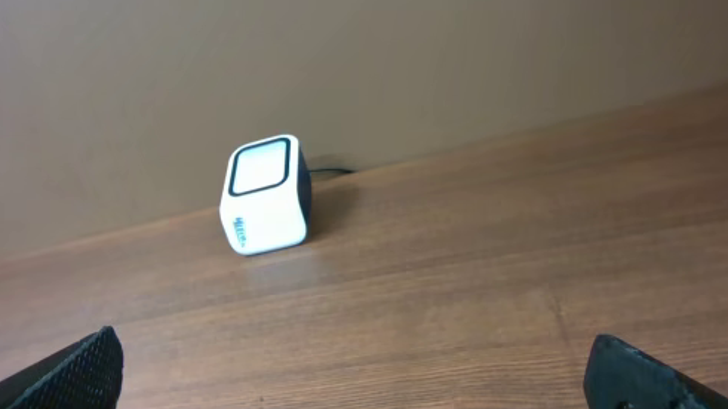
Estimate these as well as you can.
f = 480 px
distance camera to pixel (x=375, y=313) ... 39.4 cm
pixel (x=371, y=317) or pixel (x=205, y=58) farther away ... pixel (x=205, y=58)
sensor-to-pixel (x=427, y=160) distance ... 61.2 cm
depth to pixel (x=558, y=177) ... 49.4 cm
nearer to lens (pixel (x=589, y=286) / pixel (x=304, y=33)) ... pixel (x=589, y=286)
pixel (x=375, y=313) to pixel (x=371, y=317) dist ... 0.6 cm
